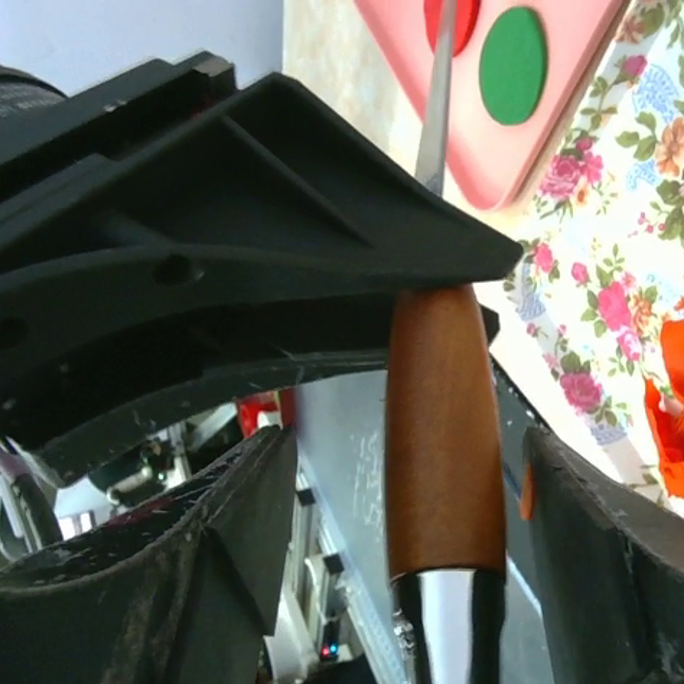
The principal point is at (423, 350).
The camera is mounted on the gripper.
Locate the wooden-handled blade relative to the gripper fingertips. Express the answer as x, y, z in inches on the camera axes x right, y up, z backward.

(0.3, -0.5, 1.4)

